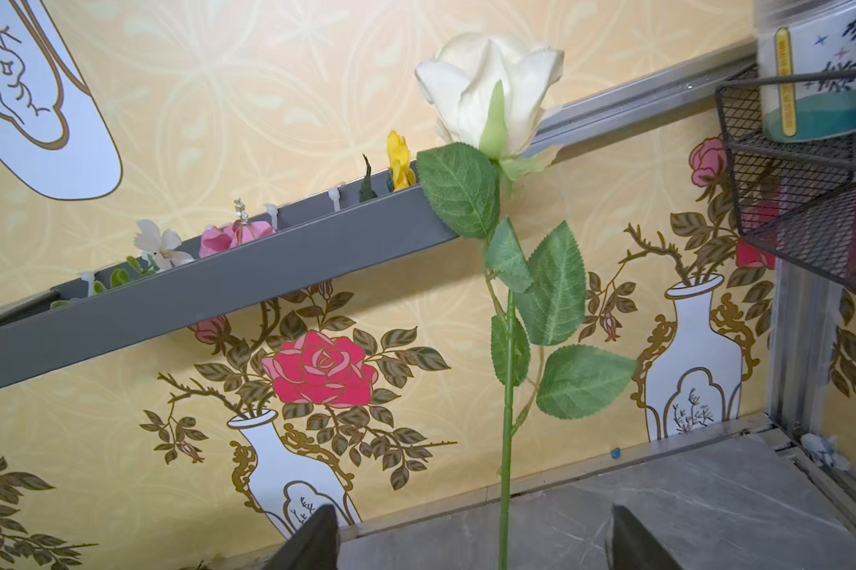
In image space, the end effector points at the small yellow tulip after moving up.
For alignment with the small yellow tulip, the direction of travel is left.
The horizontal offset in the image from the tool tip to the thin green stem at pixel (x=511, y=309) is 2.2 cm to the right.
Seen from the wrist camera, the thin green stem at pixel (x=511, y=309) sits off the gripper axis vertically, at 0.2 cm up.
